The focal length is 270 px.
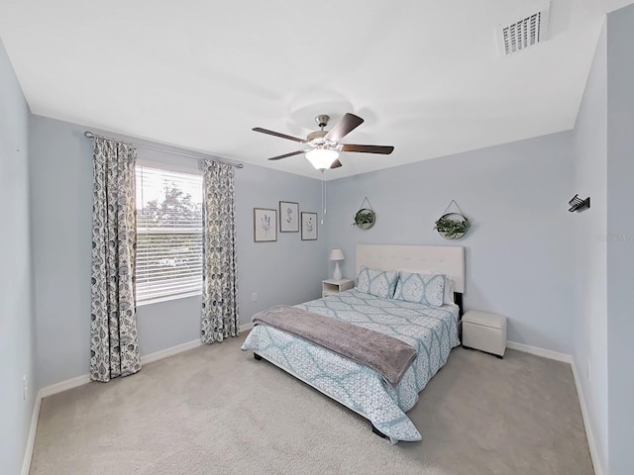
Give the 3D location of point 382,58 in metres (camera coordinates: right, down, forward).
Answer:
(0.40, -1.09, 1.63)

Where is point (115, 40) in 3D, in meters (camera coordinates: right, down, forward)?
(-1.12, -1.10, 1.48)

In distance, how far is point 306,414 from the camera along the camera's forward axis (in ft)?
7.07

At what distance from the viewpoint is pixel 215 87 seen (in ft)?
6.42

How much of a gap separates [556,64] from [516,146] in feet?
5.52

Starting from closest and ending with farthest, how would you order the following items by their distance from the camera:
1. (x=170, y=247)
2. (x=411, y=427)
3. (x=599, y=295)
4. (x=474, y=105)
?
(x=599, y=295), (x=411, y=427), (x=474, y=105), (x=170, y=247)

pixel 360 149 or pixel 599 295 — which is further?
pixel 360 149

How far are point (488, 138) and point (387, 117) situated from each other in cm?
146

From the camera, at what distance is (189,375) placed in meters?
2.74

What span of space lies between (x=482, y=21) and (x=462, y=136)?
5.87 feet

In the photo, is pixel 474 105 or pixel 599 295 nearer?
pixel 599 295

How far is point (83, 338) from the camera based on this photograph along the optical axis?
8.50 feet

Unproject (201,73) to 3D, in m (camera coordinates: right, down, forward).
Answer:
(-0.77, -1.10, 1.79)

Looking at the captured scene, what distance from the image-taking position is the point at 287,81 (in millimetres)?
1874

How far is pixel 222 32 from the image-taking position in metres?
1.43

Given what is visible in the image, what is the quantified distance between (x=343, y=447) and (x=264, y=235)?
2963 millimetres

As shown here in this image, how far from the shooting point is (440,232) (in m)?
3.71

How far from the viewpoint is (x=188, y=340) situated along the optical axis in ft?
11.0

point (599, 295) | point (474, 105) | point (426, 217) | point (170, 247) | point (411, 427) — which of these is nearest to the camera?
point (599, 295)

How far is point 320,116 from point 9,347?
257cm

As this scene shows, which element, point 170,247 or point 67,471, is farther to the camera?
point 170,247

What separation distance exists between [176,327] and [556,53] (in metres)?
4.17

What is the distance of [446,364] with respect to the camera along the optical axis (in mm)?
2879
